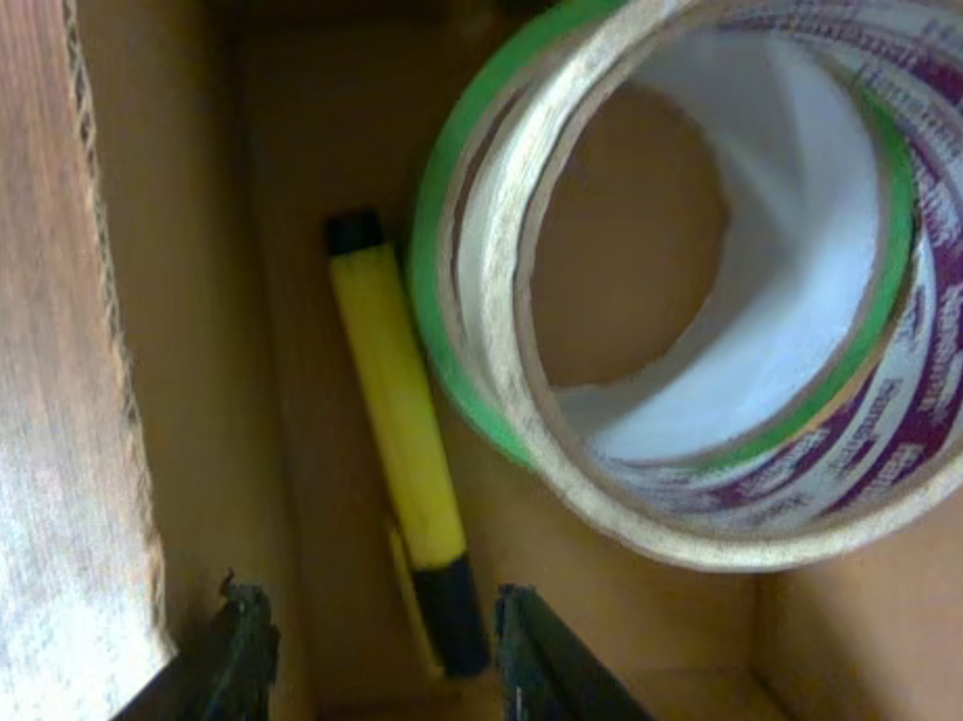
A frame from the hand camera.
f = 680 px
[request] Would you mind estimating how wide the yellow marker is? Reply in plain English.
[reply] Looks like 1.5 centimetres.
[request] Where along the depth axis is the yellow marker, counting from the camera? Reply in plain English.
[reply] Estimated at 15.7 centimetres.
[request] What's the span of the yellow marker along its longest direction? Reply in plain English.
[reply] I make the yellow marker about 12.7 centimetres.
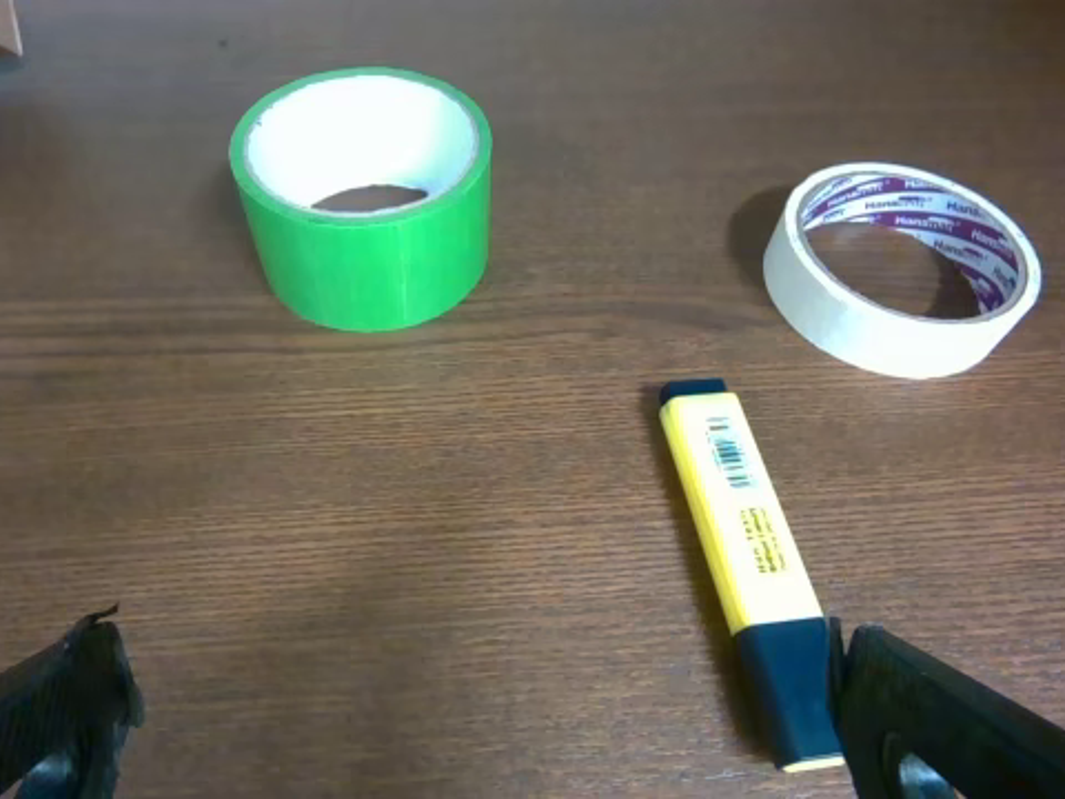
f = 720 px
[request] Would you mind estimating how wide the green tape roll is? Reply in plain English.
[reply] Looks like 8.1 centimetres.
[request] Where along the depth axis is the yellow marker, counting from the camera? Reply in plain English.
[reply] Estimated at 20.1 centimetres.
